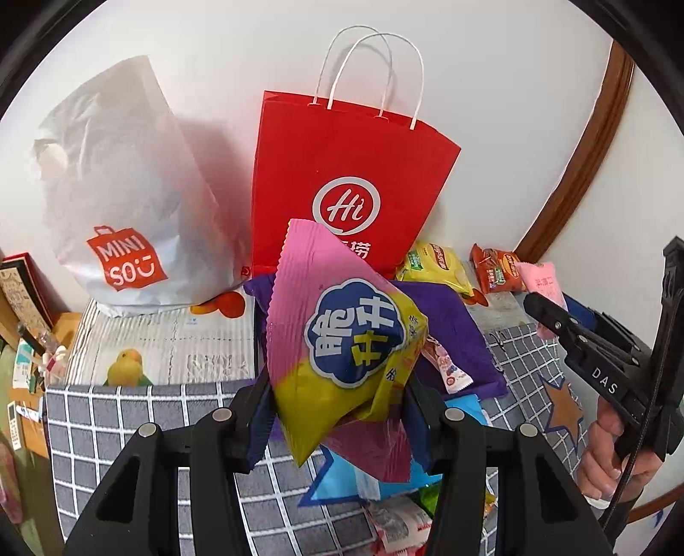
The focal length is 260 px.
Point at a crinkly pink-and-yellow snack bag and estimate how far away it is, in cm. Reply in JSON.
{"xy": [345, 336], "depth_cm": 8.8}
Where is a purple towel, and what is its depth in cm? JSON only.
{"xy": [452, 327], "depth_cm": 40.8}
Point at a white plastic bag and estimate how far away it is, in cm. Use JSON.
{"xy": [131, 209], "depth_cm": 18.2}
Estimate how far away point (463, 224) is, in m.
0.506
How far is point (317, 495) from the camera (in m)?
0.212
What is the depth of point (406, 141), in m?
0.243
